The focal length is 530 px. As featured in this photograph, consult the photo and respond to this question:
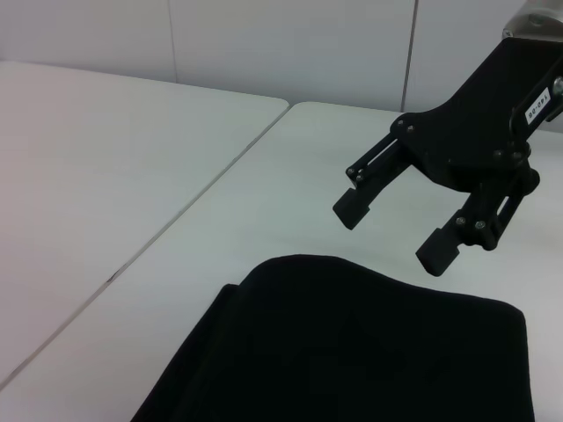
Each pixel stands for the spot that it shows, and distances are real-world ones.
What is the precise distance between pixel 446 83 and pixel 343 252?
40.9 centimetres

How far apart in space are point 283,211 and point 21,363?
0.283 metres

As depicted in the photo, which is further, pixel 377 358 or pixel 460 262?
pixel 460 262

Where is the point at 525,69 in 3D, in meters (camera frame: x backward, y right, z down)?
(-0.339, 0.156, -0.091)

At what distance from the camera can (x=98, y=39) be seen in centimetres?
93.1

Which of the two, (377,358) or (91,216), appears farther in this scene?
(91,216)

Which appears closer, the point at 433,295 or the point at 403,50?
the point at 433,295

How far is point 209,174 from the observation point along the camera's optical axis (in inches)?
25.06

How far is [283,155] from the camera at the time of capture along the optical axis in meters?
0.682

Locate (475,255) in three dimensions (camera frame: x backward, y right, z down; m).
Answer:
(-0.500, 0.185, 0.038)

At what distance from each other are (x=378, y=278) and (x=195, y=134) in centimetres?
38.8

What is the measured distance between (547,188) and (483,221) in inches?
13.31

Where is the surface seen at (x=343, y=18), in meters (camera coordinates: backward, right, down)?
(-0.788, 0.099, -0.287)

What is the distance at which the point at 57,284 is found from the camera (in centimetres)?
46.1

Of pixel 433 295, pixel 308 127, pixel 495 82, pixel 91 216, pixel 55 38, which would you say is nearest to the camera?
pixel 495 82

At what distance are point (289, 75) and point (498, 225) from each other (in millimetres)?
586

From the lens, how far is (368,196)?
1.274 feet

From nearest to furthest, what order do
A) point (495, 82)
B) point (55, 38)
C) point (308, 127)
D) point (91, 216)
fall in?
point (495, 82) → point (91, 216) → point (308, 127) → point (55, 38)

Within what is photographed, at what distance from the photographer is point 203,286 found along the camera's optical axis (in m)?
0.461

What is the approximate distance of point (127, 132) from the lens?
736mm

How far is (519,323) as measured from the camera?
39.9 centimetres

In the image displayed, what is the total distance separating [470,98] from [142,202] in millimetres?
359

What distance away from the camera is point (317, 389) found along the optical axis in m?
0.358
